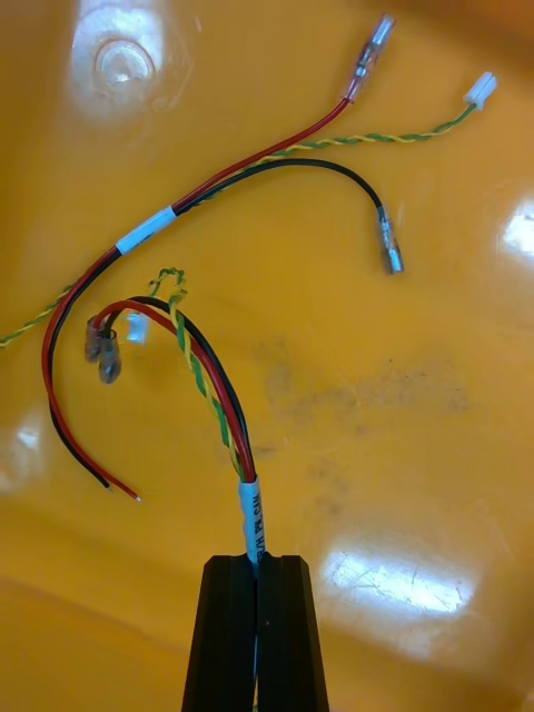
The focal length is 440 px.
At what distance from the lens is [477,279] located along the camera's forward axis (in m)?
0.148

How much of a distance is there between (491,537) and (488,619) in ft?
0.139

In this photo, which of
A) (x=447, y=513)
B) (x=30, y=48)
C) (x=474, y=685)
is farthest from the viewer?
(x=474, y=685)

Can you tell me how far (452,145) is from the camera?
136 mm

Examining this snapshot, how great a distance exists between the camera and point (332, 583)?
18.7 centimetres

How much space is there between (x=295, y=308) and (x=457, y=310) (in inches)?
2.21

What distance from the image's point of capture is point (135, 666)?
0.189 m

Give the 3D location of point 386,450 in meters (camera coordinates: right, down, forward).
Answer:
(0.049, 0.036, 0.168)

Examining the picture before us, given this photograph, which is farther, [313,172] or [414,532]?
[414,532]

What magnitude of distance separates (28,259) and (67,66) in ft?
0.208

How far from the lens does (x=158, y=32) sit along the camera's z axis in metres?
0.132

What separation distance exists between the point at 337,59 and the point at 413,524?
0.169 m

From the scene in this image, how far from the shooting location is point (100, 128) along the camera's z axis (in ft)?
0.461

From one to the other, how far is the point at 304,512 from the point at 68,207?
0.144m

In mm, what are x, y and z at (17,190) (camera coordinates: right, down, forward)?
(-82, -56, 148)

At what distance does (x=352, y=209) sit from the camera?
0.143 metres

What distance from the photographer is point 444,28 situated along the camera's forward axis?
0.419 ft

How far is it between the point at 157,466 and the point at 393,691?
15.6 cm

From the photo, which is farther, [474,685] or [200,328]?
[474,685]

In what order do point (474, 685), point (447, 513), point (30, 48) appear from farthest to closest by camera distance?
point (474, 685) → point (447, 513) → point (30, 48)

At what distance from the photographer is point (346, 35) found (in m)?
0.130

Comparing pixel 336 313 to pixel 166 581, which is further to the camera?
pixel 166 581

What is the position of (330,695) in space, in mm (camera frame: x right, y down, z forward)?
(35, 161, 206)
